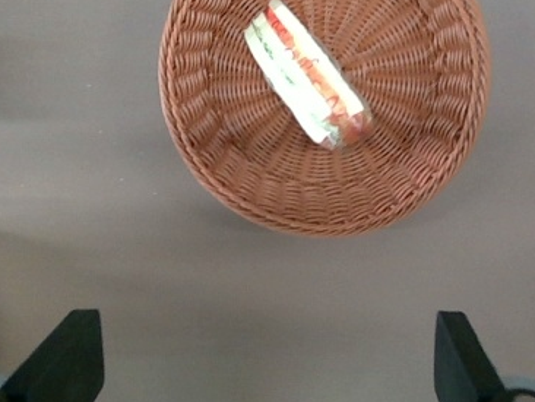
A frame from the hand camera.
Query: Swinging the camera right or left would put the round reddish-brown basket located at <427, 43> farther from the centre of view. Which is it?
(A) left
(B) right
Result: A
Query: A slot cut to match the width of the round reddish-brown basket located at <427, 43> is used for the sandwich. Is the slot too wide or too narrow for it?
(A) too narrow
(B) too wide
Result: B
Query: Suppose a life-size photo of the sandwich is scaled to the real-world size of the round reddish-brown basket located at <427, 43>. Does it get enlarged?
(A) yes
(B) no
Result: A
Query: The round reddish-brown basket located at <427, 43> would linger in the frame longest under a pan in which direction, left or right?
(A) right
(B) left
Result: A
